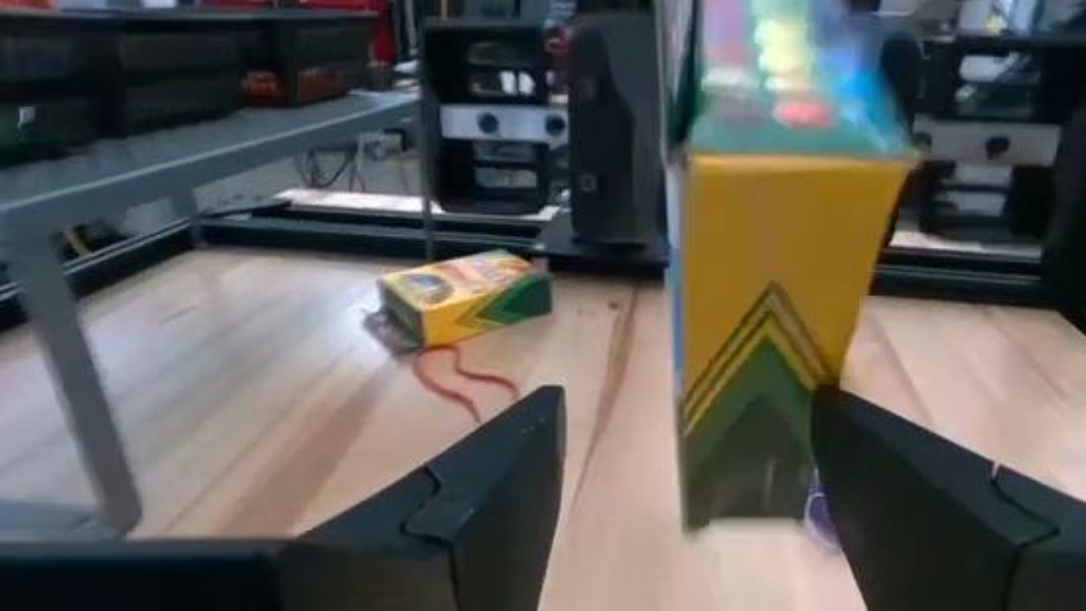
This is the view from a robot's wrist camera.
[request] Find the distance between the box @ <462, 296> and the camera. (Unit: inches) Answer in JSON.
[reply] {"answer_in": 16.4}
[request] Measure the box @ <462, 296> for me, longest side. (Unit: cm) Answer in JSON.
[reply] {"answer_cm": 10.7}
